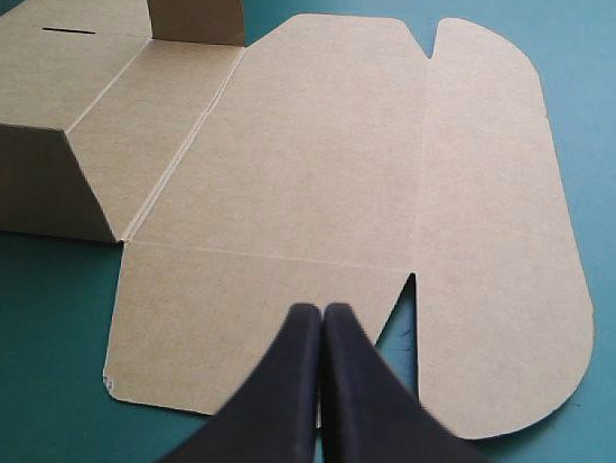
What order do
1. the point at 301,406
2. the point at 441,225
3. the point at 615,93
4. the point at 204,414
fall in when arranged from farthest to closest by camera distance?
1. the point at 615,93
2. the point at 441,225
3. the point at 204,414
4. the point at 301,406

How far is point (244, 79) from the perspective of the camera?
49.9cm

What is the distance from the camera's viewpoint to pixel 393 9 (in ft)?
1.99

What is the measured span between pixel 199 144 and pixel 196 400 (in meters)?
0.21

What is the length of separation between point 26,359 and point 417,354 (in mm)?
204

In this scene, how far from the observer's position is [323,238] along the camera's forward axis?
35.7cm

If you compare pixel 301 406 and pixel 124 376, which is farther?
pixel 124 376

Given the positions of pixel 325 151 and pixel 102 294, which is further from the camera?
pixel 325 151

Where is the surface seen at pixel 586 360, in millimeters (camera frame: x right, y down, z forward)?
(145, 67, 294)

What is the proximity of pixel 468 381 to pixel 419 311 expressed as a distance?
4.7cm

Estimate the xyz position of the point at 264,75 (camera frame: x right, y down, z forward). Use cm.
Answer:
(-4.0, -14.4, 50.6)

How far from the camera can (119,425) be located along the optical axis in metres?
0.27

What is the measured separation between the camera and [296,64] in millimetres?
521

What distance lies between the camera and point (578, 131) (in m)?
0.44

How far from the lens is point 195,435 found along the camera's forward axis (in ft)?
0.24

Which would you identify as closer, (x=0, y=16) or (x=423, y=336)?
(x=423, y=336)

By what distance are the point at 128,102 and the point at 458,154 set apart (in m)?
0.28

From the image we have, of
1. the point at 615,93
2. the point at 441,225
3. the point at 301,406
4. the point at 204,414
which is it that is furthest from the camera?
the point at 615,93

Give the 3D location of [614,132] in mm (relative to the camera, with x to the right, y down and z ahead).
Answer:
(245, -79, 440)

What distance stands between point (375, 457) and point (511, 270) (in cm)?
29.3

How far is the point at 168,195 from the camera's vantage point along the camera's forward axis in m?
0.39

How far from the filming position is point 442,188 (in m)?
0.39

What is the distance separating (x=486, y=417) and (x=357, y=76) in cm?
33.0
